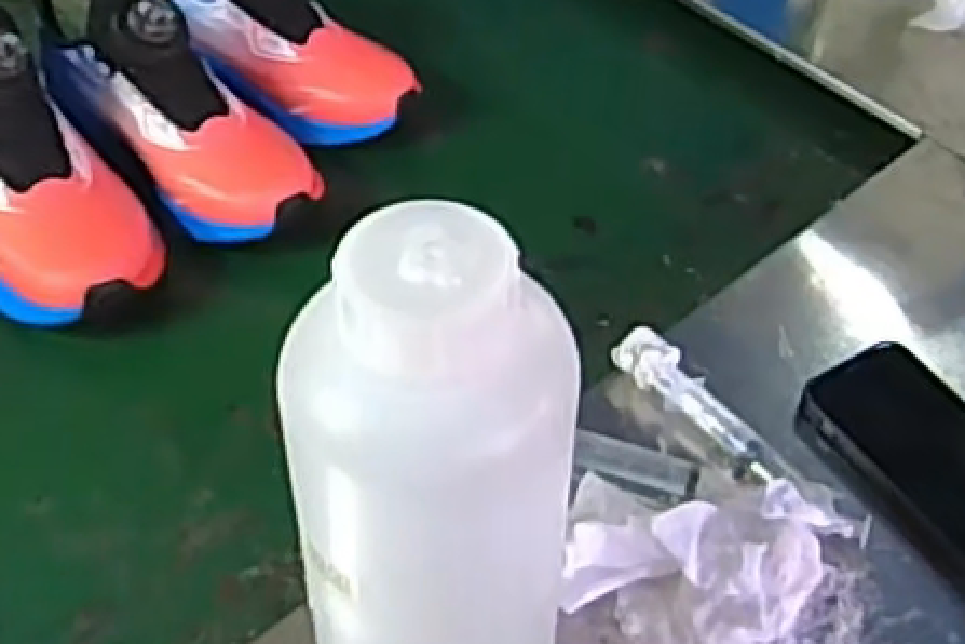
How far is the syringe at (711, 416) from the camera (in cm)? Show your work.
Edge pixels: (626, 334), (764, 481)
Real size ≈ 10.4 cm
Size in pixels = √((764 − 626)² + (481 − 334)²) = 202 px
Focal length ≈ 1220 px
Distance from the camera = focal length × real size ÷ size in pixels = 1220 × 10.4 ÷ 202 = 62.8 cm
